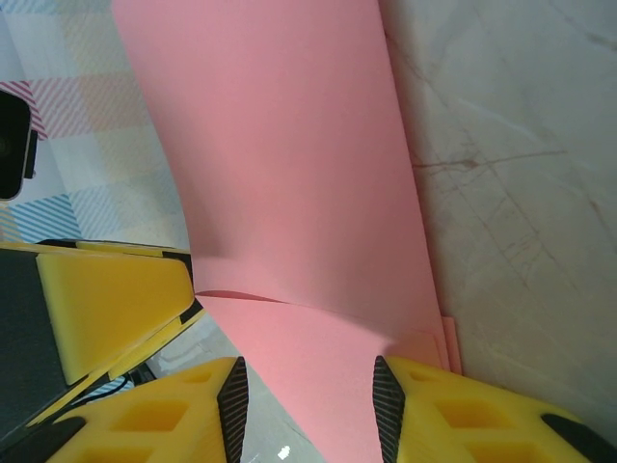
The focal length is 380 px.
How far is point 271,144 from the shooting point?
0.097 metres

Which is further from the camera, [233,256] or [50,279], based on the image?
[233,256]

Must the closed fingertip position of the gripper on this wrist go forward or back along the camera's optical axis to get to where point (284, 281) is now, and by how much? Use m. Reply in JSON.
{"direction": "forward", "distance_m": 0.019}

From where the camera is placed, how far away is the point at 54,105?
1.318 feet

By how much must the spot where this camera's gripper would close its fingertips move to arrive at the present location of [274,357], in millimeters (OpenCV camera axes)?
(-12, 9, 40)

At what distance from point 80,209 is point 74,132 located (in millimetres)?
185

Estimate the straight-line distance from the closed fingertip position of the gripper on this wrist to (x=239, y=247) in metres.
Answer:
0.048

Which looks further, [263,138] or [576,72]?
[263,138]

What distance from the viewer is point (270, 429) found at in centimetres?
18.9

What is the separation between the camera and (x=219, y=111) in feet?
0.357

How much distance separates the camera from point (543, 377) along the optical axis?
0.067 metres

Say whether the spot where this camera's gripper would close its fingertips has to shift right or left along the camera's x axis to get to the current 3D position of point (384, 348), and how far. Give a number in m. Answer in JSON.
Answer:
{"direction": "right", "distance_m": 0.018}

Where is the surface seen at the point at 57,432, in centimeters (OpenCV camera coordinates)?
(-4.0, 3.2, 6.0)

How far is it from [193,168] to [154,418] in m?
0.079

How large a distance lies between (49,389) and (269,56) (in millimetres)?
100

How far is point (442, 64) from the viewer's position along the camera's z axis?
0.207 feet

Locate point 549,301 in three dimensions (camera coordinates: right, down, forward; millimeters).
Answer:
(41, 11, 62)

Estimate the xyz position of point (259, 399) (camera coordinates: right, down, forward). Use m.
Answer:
(-0.022, 0.083, 0.187)

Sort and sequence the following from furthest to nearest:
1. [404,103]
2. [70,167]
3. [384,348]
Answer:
[70,167], [384,348], [404,103]

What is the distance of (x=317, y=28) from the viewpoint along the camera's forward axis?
7.7 centimetres

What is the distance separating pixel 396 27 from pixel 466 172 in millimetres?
29

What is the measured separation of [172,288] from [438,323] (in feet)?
0.264

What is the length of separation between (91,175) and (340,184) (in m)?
0.353

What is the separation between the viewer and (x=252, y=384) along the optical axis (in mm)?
189

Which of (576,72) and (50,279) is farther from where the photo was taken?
(50,279)

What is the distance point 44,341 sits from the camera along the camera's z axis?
98 mm

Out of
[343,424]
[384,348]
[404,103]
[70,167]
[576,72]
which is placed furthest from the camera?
[70,167]
